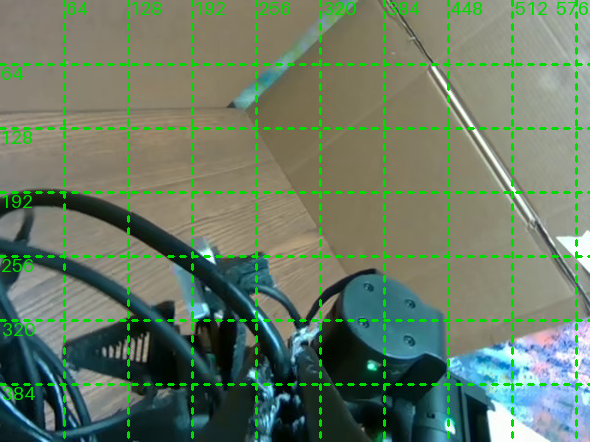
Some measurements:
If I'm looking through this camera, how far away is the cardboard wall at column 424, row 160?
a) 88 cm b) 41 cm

a

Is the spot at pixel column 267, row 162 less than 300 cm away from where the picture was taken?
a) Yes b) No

a

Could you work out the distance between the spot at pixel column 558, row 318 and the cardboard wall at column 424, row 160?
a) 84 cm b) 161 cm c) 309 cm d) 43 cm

d

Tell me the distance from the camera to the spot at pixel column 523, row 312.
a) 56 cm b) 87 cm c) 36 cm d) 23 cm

b

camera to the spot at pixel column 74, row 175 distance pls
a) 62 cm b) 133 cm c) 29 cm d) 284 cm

a

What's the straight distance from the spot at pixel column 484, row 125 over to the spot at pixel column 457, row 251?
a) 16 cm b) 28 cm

b

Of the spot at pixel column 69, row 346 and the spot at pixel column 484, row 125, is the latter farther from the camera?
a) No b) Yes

b

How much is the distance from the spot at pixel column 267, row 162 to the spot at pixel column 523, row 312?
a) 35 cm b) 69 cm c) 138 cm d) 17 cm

b

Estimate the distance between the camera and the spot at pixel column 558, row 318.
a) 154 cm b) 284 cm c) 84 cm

c

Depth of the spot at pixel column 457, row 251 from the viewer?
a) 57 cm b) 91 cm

b

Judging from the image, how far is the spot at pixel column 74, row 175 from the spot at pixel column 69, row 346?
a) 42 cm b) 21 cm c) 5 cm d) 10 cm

a

